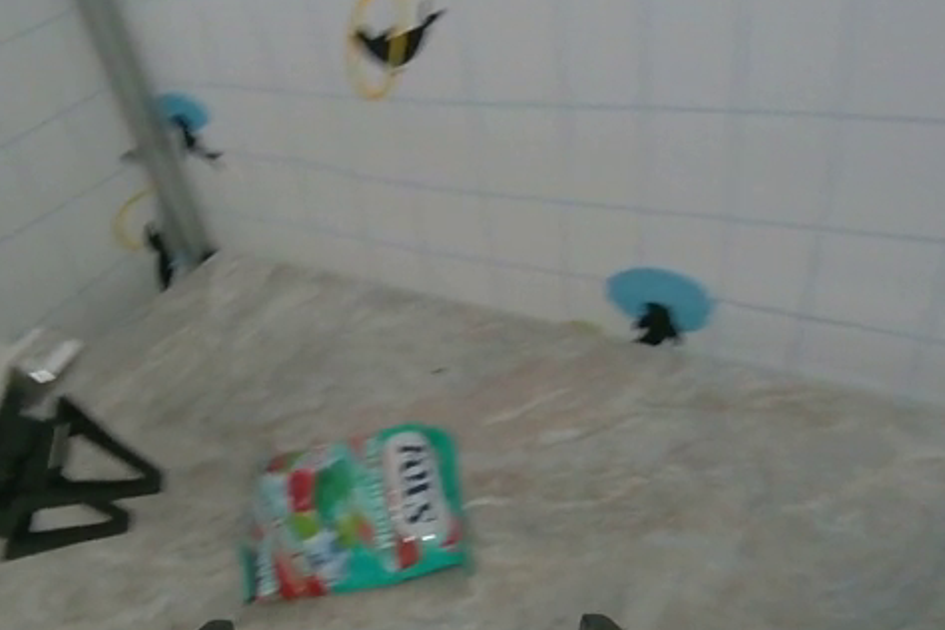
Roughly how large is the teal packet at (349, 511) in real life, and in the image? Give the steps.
Real span ≈ 14.6 cm
Edges: (251, 526), (458, 496)
Apparent span = √((458 − 251)² + (526 − 496)²) = 209 px
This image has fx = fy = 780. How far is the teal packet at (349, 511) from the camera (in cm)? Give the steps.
Depth = focal length × real span ÷ apparent span = 780 × 14.6 ÷ 209 = 54.5 cm
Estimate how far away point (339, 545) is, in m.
0.52
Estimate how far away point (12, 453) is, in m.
0.42
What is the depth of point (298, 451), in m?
0.59
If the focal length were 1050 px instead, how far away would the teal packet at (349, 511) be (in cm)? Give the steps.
Depth = focal length × real span ÷ apparent span = 1050 × 14.6 ÷ 209 = 73.3 cm
